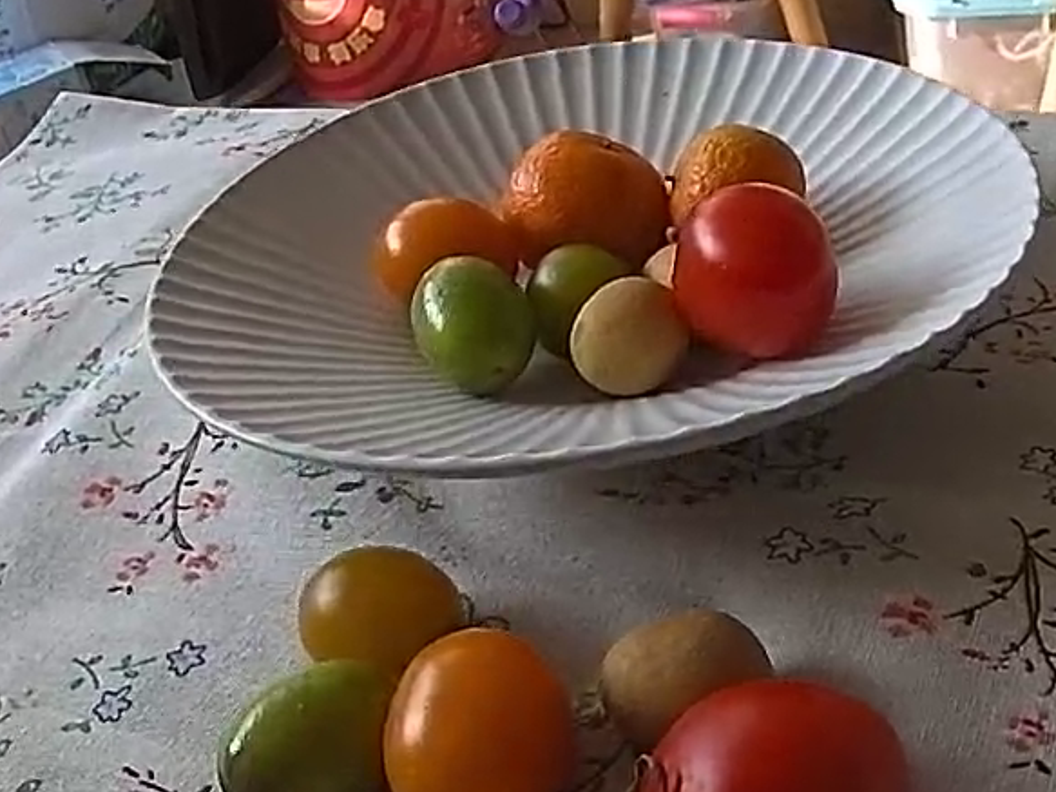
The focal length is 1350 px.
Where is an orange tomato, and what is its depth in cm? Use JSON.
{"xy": [479, 736], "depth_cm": 21.1}
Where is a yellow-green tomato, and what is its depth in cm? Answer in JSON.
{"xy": [377, 609], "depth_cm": 24.0}
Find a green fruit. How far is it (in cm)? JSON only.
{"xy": [301, 749], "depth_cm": 21.6}
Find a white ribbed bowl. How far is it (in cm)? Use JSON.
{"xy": [892, 183], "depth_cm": 32.3}
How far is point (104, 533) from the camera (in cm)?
30.4
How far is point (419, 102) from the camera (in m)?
0.375
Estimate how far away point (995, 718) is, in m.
0.224
